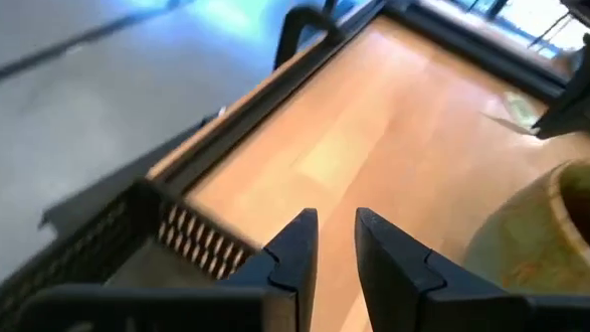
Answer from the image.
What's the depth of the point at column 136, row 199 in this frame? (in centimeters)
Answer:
about 19.5 cm
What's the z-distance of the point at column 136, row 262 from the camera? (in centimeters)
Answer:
about 21.0 cm
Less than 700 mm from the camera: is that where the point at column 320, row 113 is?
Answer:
yep
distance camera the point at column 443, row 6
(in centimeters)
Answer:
about 56.0 cm
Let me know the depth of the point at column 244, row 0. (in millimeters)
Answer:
about 2108 mm
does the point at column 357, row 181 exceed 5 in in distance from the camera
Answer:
yep
